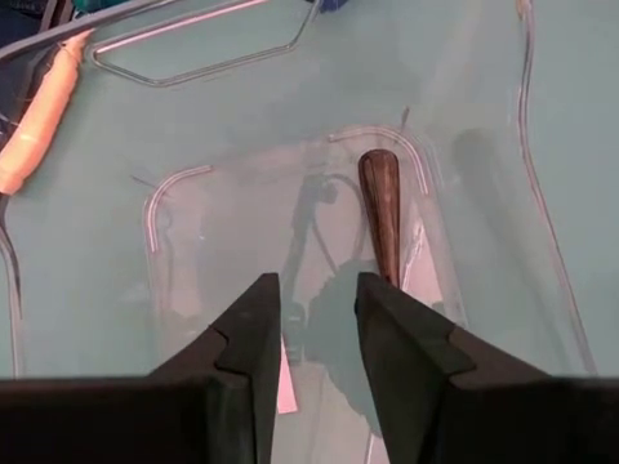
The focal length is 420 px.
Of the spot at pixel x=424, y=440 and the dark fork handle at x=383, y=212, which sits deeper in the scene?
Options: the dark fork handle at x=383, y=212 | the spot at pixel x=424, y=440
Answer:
the dark fork handle at x=383, y=212
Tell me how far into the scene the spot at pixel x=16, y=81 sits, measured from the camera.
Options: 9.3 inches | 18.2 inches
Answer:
9.3 inches
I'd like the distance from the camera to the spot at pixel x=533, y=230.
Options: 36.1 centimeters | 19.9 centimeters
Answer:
19.9 centimeters
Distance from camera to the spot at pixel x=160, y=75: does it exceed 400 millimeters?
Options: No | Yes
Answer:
No
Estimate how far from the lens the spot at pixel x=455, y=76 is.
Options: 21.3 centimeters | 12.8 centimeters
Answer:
21.3 centimeters
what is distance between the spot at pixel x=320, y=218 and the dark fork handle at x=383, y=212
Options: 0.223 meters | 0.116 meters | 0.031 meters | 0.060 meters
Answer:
0.031 meters
